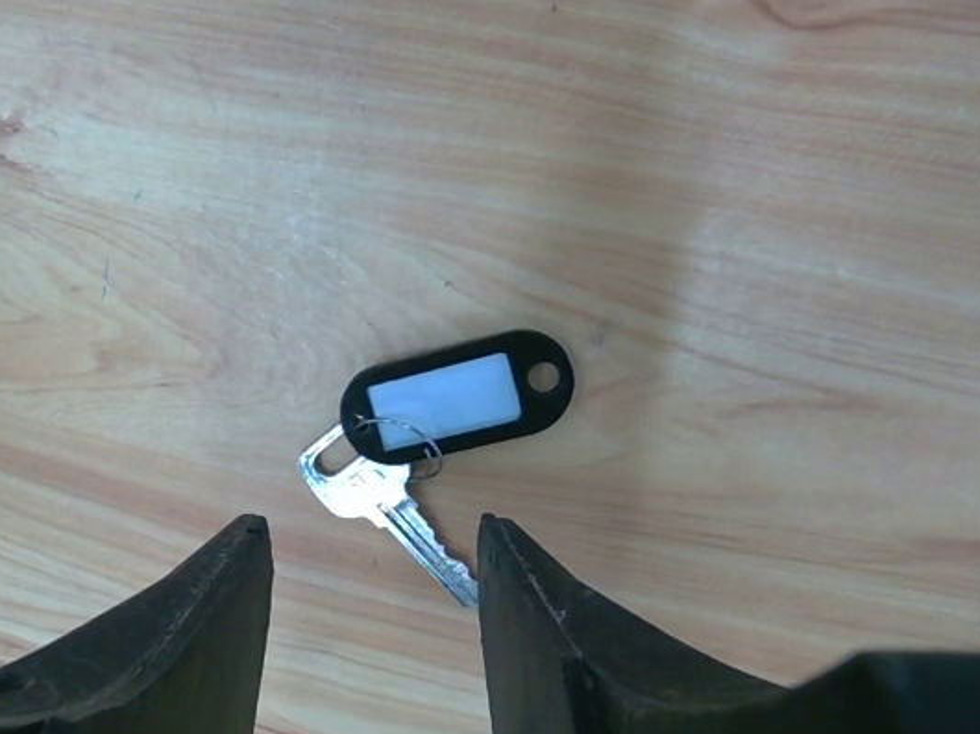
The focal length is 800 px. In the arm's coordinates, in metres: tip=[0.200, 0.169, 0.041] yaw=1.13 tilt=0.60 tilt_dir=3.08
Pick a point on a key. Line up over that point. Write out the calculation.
Key: pixel (391, 509)
Spot straight below the gripper: (381, 479)
Offset right in the picture ≈ 0.002 m
Offset up in the picture ≈ -0.007 m
Picture right, in the arm's axes = (cos(yaw), sin(yaw)) = (cos(1.13), sin(1.13)) = (0.427, 0.904)
Picture up, in the arm's axes = (-sin(yaw), cos(yaw)) = (-0.904, 0.427)
Move = offset right * picture right + offset up * picture up = 0.002 * (0.427, 0.904) + (-0.007) * (-0.904, 0.427) = (0.007, -0.001) m
Target = tip + move = (0.200, 0.169) + (0.007, -0.001) = (0.207, 0.168) m
Length of the move = sqrt(0.007^2 + (-0.001)^2) = 0.007 m
Already lined up (within 0.02 m)? 0.007 < 0.02, so yes
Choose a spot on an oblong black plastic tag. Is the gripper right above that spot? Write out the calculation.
Oblong black plastic tag: pixel (455, 392)
Spot straight below the gripper: (381, 479)
Offset right in the picture ≈ 0.016 m
Offset up in the picture ≈ 0.022 m
Picture right, in the arm's axes = (cos(yaw), sin(yaw)) = (cos(1.13), sin(1.13)) = (0.427, 0.904)
Picture up, in the arm's axes = (-sin(yaw), cos(yaw)) = (-0.904, 0.427)
Move = offset right * picture right + offset up * picture up = 0.016 * (0.427, 0.904) + 0.022 * (-0.904, 0.427) = (-0.013, 0.024) m
Target = tip + move = (0.200, 0.169) + (-0.013, 0.024) = (0.187, 0.193) m
Length of the move = sqrt((-0.013)^2 + 0.024^2) = 0.027 m
Lined up (within 0.02 m)? 0.027 >= 0.02, so no
